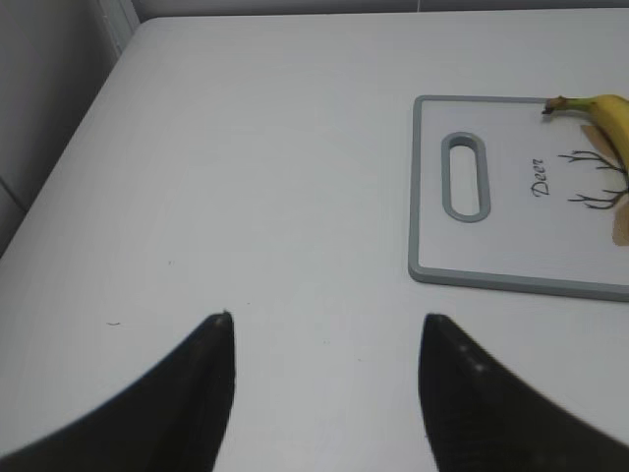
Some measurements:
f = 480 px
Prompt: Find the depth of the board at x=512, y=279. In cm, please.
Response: 37.0 centimetres

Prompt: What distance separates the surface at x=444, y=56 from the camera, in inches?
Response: 22.1 inches

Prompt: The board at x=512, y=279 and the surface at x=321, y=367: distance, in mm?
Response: 159 millimetres

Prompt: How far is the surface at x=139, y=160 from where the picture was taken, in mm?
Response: 499 millimetres

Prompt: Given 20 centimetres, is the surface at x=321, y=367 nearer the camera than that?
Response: nope

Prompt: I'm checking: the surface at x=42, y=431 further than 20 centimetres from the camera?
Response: yep

